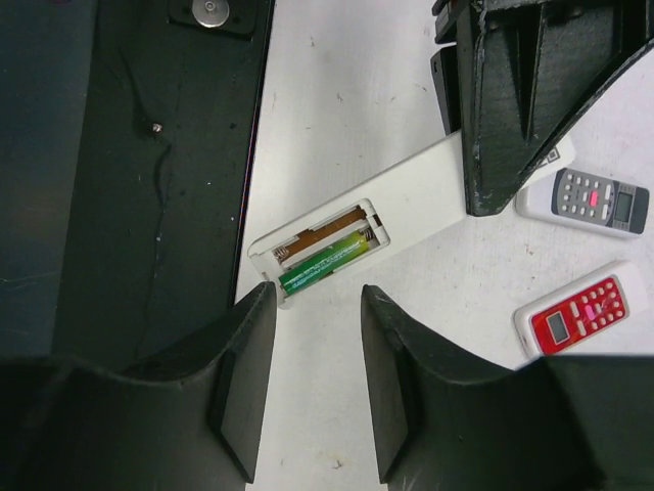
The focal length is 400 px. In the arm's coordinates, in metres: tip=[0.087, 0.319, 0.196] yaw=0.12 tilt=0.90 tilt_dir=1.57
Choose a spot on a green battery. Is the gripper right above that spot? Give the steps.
Green battery: at (353, 246)
Spot straight below the gripper: (306, 287)
Offset right in the picture ≈ 0.020 m
Offset up in the picture ≈ 0.019 m
Picture right, in the arm's axes = (cos(yaw), sin(yaw)) = (cos(0.12), sin(0.12)) = (0.993, 0.120)
Picture up, in the arm's axes = (-sin(yaw), cos(yaw)) = (-0.120, 0.993)
Move = offset right × picture right + offset up × picture up = 0.020 × (0.993, 0.120) + 0.019 × (-0.120, 0.993) = (0.018, 0.021) m
New position = tip + move = (0.087, 0.319) + (0.018, 0.021) = (0.105, 0.340) m
Length of the move = √(0.018² + 0.021²) = 0.028 m
Lined up (within 0.02 m)? 0.028 ≥ 0.02, so no
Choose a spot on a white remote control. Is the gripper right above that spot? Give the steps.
White remote control: at (570, 198)
Spot straight below the gripper: (306, 287)
Offset right in the picture ≈ 0.262 m
Offset up in the picture ≈ 0.066 m
Picture right, in the arm's axes = (cos(yaw), sin(yaw)) = (cos(0.12), sin(0.12)) = (0.993, 0.120)
Picture up, in the arm's axes = (-sin(yaw), cos(yaw)) = (-0.120, 0.993)
Move = offset right × picture right + offset up × picture up = 0.262 × (0.993, 0.120) + 0.066 × (-0.120, 0.993) = (0.252, 0.097) m
New position = tip + move = (0.087, 0.319) + (0.252, 0.097) = (0.339, 0.416) m
Length of the move = √(0.252² + 0.097²) = 0.270 m
Lined up (within 0.02 m)? 0.270 ≥ 0.02, so no
